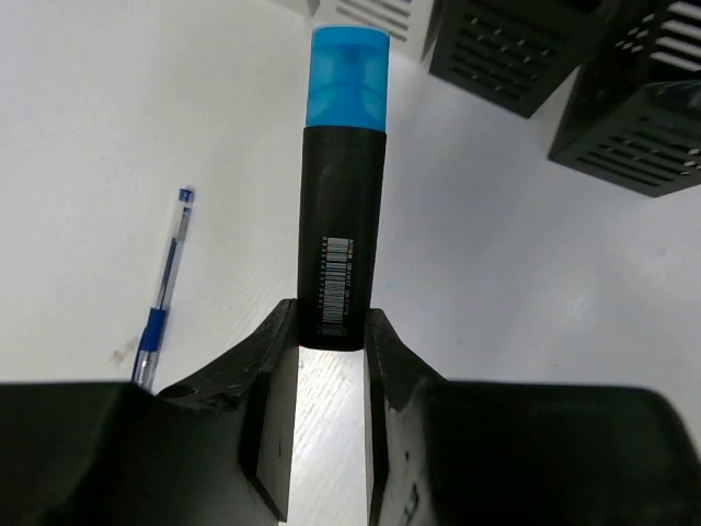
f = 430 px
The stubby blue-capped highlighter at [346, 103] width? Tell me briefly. My estimate is 2.5cm.
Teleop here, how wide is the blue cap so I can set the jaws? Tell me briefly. The blue cap: about 2.5cm.
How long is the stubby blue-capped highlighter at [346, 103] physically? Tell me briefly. About 10.1cm, I think.
